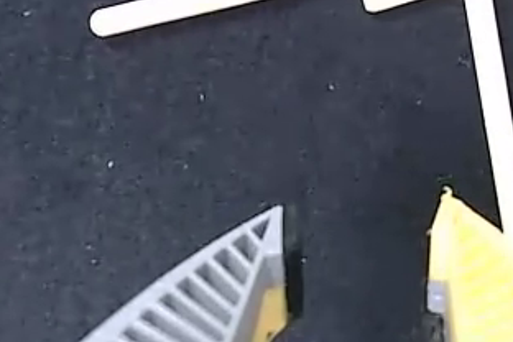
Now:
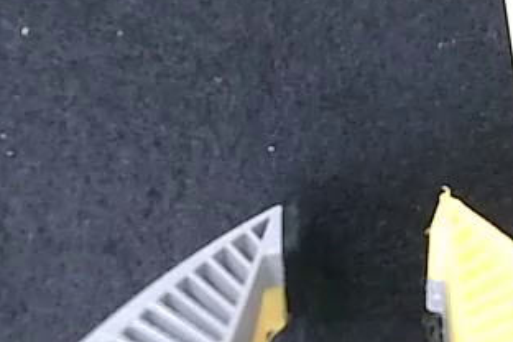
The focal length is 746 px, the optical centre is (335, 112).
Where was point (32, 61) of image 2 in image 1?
[114, 188]
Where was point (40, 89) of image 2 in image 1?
[119, 210]
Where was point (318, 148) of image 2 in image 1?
[340, 261]
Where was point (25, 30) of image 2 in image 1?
[110, 163]
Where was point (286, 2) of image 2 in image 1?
[317, 143]
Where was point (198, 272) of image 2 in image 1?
on the gripper
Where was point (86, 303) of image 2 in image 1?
out of view
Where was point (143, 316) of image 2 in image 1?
on the gripper
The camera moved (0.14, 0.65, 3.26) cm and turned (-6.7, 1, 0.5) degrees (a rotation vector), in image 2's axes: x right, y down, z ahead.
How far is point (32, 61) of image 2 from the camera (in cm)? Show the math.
Same point in image 1: (114, 188)
Lens distortion: small
Corrected for the turn = (114, 188) rotated by (6.7, -1, -0.5) degrees = (101, 103)
Parallax in x = 101 − 32 = 69 px
Pixels from centre = 101 − 335 = -234 px
Depth = (focal length × move right − pixels from centre × move ahead) / parallax = (746 × 0.14 − (-234) × 3.26) / 69 = (104.44 − (-762.84)) / 69 = 867.28 / 69 = 12.6 cm
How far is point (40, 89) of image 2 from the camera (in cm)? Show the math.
Same point in image 1: (119, 210)
Lens distortion: small
Corrected for the turn = (119, 210) rotated by (6.7, -1, -0.5) degrees = (107, 124)
Parallax in x = 107 − 40 = 67 px
Pixels from centre = 107 − 335 = -228 px
Depth = (focal length × move right − pixels from centre × move ahead) / parallax = (746 × 0.14 − (-228) × 3.26) / 67 = (104.44 − (-743.28)) / 67 = 847.72 / 67 = 12.7 cm
